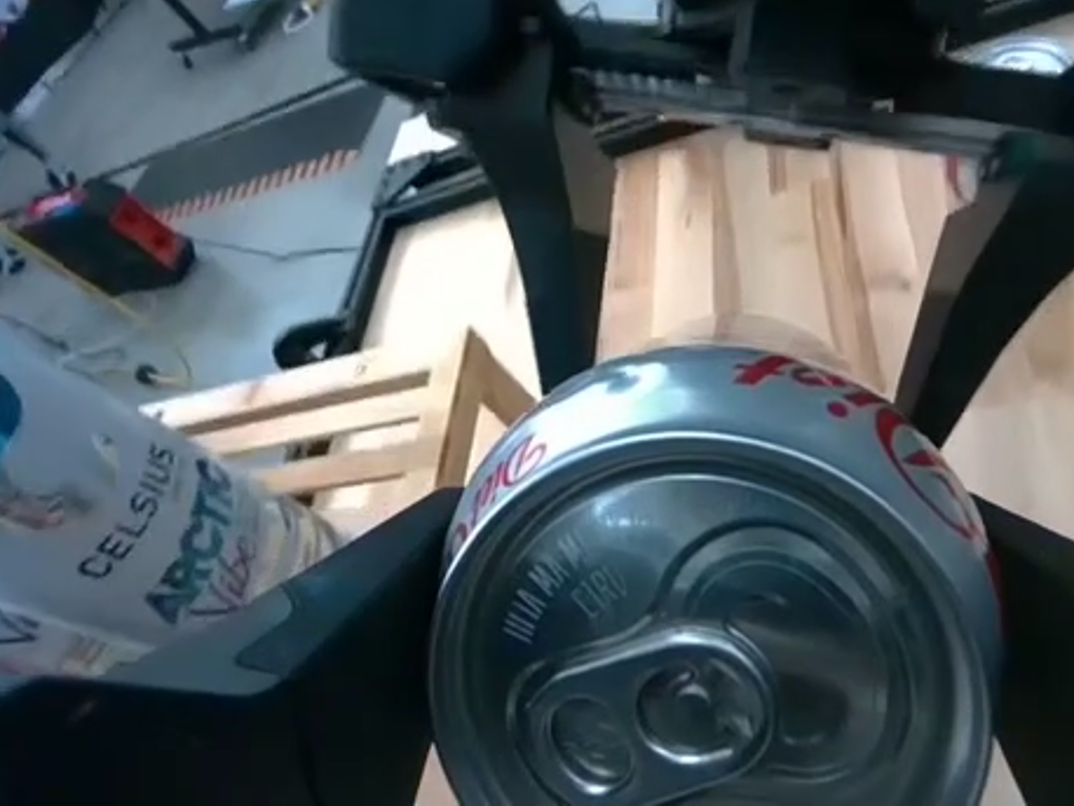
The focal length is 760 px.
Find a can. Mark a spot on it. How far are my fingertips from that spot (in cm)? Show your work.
Where the fingertips would meet: at (703, 523), depth ≈ 11.0 cm
Can: at (716, 619), depth ≈ 7.8 cm
Ahead = object depth - fingertip depth = 7.8 - 11.0 = -3.2 cm
Right of the fingertips ≈ -0.1 cm
Down from the fingertips ≈ 0.5 cm
Straight-line distance = sqrt(ahead^2 + right^2 + down^2) = sqrt((-3.2)^2 + (-0.1)^2 + 0.5^2) = 3.2 cm
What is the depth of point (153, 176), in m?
3.24
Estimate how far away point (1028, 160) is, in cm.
14.1
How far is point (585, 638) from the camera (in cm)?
8.1
